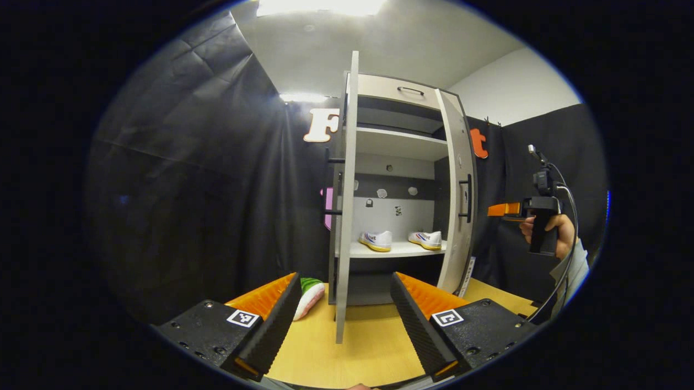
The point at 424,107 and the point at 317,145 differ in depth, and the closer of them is the point at 424,107.
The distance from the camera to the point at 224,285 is 50.3 centimetres.
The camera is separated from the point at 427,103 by 57.7 centimetres.
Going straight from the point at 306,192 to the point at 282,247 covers 44.3 centimetres.
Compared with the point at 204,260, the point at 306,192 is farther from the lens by 68.6 centimetres.
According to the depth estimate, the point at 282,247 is 104.7 centimetres from the camera.
